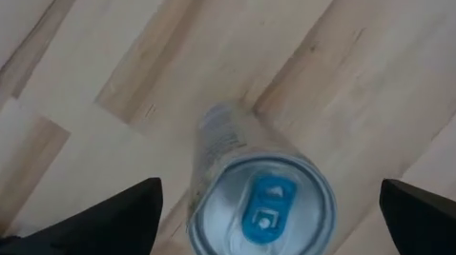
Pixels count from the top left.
does the can fall within 0.9 inches of gripper tips
Return a boolean.
Answer:
true
